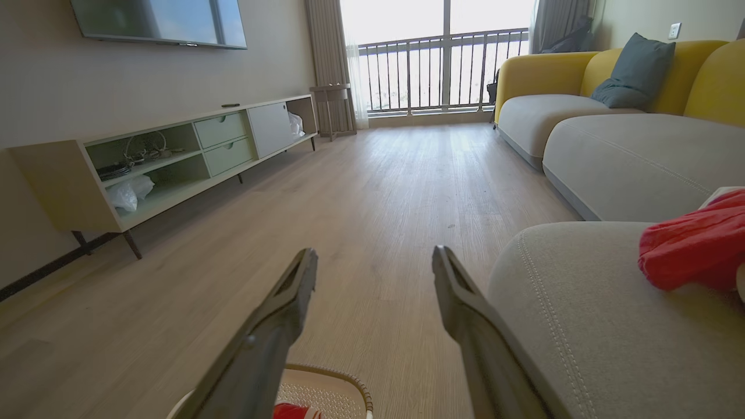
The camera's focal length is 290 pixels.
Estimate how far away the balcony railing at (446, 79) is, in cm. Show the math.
True span ≈ 74.7 cm
Opposite edges: (443, 37), (449, 107)
Apparent span = √((449 - 443)² + (107 - 37)²) = 70 px
Depth = focal length · true span / apparent span = 290 · 74.7 / 70 = 309.5 cm
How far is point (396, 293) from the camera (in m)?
0.864
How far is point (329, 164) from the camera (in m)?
2.189
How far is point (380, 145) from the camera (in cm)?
261.7
